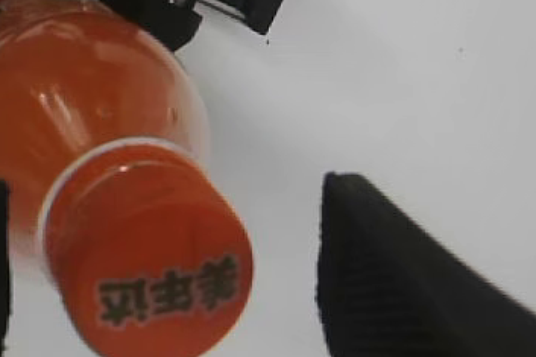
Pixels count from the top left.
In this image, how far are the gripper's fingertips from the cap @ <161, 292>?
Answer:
approximately 0.014 m
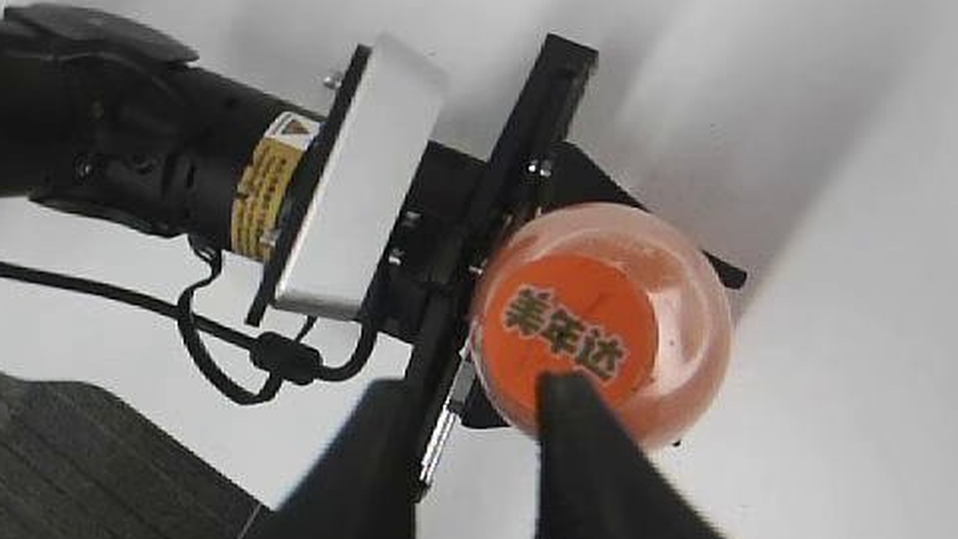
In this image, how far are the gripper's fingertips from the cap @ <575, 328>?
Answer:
approximately 0.051 m
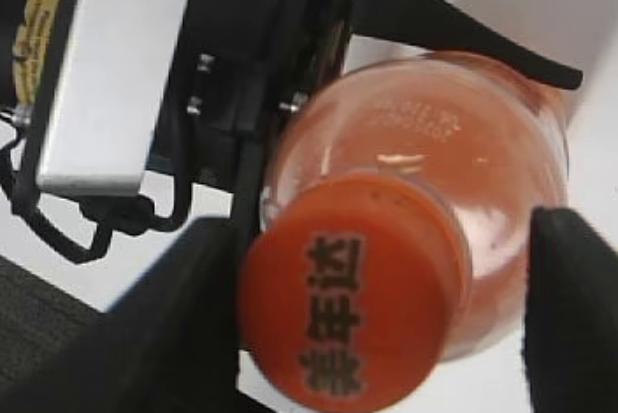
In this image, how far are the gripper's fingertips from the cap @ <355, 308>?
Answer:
approximately 0.011 m
